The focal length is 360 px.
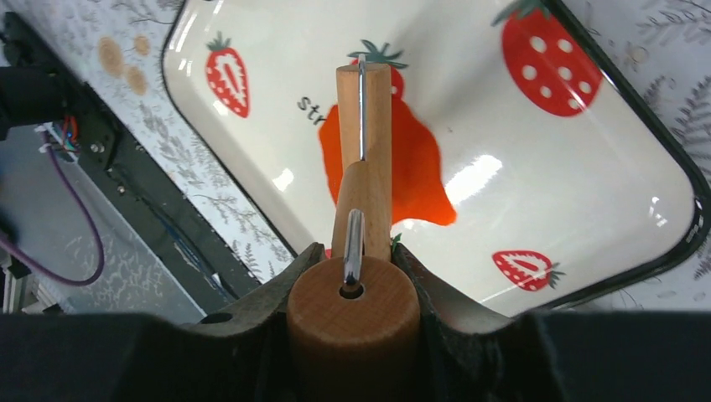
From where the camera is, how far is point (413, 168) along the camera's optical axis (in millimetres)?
263

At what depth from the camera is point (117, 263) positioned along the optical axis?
0.518 meters

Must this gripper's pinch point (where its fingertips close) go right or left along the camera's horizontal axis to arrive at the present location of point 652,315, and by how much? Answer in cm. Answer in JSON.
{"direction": "right", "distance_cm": 2.8}

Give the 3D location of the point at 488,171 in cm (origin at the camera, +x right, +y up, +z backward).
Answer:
(8.6, 2.3, -24.1)

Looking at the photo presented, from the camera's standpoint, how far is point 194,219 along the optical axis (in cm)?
40.4

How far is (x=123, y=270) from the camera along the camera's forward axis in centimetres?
51.6

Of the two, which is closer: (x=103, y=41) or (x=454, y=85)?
(x=454, y=85)

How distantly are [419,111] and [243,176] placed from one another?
17.9cm

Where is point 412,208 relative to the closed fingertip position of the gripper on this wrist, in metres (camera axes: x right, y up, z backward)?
(0.042, 0.016, -0.126)

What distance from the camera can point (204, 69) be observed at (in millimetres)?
316

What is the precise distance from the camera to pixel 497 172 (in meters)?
0.238

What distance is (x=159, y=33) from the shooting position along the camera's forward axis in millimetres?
332

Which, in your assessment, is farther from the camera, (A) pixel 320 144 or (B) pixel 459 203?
(A) pixel 320 144

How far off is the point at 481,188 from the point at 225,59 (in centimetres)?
23.2

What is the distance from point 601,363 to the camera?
0.031 meters

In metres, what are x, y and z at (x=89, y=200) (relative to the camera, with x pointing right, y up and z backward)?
(-0.369, 0.006, -0.491)

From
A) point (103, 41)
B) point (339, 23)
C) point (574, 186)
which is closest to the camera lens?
point (574, 186)

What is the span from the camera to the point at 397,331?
0.076 metres

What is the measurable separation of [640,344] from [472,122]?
0.718 ft

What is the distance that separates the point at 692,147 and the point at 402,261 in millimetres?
187

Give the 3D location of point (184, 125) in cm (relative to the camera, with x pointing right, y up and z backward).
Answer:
(-17.4, 8.0, -35.9)

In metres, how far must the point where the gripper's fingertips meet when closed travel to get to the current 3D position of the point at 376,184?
0.036

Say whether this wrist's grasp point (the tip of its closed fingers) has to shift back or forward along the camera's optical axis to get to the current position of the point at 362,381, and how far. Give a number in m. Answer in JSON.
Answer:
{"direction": "back", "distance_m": 0.072}

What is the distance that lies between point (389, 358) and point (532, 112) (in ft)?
0.634

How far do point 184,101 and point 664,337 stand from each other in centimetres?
37.7

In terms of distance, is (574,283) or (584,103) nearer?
(584,103)

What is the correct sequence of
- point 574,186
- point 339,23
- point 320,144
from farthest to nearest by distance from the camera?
point 320,144 → point 339,23 → point 574,186
